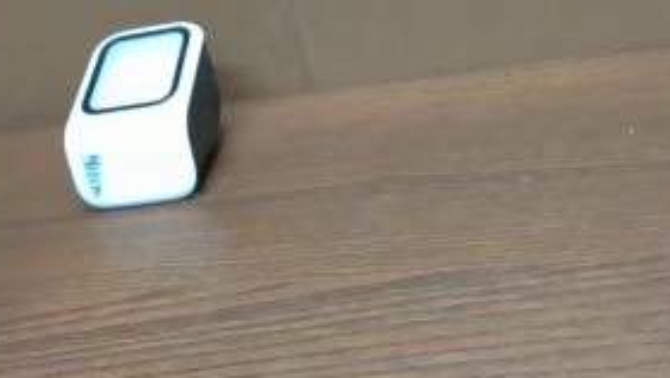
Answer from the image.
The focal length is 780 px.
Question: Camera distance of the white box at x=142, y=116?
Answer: About 525 millimetres.

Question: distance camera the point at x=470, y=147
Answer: It's 525 millimetres away.

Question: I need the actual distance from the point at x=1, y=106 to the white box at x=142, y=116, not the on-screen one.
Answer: Just about 288 millimetres.

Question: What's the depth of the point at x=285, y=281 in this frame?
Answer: It's roughly 440 millimetres from the lens.

